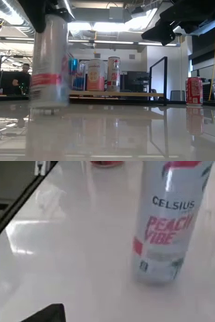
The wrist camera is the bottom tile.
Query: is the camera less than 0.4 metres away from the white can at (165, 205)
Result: yes
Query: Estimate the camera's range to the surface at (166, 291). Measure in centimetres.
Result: It's 31.4 centimetres away.
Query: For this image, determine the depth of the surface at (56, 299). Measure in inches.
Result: About 12.8 inches.
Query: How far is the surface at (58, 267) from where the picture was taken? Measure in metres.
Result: The depth is 0.363 metres.
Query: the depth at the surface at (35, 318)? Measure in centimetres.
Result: The depth is 9.0 centimetres.
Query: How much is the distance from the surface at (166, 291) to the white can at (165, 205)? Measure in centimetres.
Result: Straight line: 10.4 centimetres.
